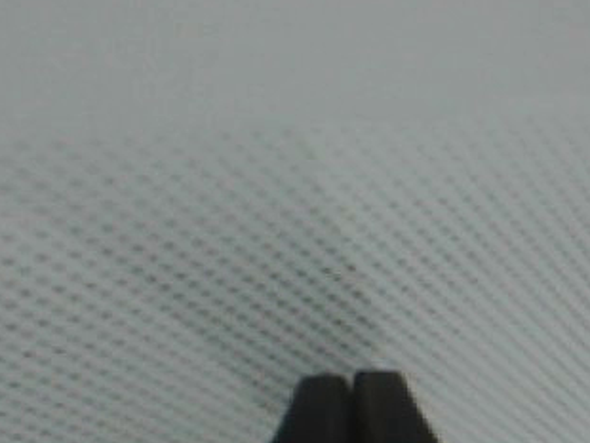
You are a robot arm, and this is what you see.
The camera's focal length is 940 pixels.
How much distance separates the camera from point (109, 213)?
115 mm
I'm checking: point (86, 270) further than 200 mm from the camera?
no
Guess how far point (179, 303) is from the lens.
125 mm
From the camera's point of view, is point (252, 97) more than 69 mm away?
yes
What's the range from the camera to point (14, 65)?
103 mm
